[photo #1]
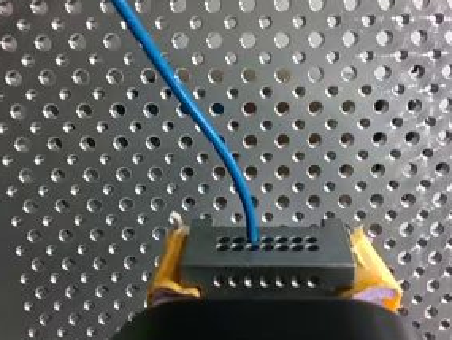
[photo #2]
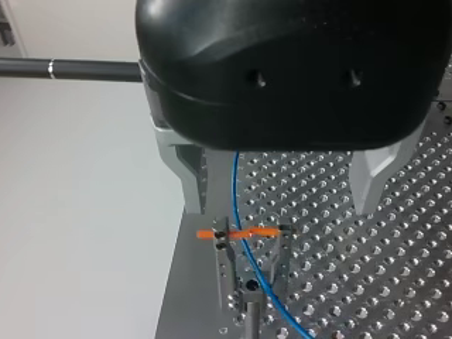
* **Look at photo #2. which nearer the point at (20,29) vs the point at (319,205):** The point at (319,205).
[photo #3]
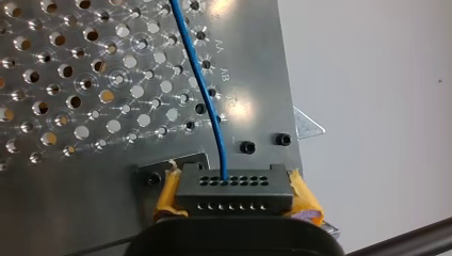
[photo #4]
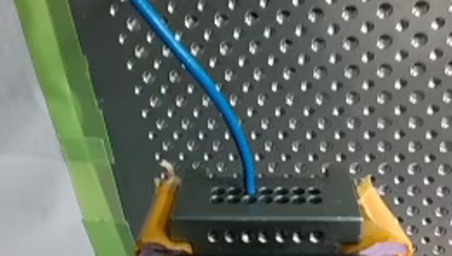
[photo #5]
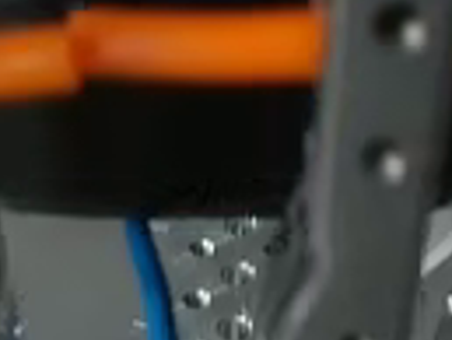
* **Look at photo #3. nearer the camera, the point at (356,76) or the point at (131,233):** The point at (131,233).
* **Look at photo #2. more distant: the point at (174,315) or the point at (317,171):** The point at (317,171).
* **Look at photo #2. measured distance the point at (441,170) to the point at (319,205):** 14.0 centimetres.
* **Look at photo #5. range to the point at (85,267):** 27.8 centimetres.
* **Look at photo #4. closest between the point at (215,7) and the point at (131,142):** The point at (215,7).
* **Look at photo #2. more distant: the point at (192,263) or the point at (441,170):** The point at (441,170).
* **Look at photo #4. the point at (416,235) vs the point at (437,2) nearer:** The point at (437,2).
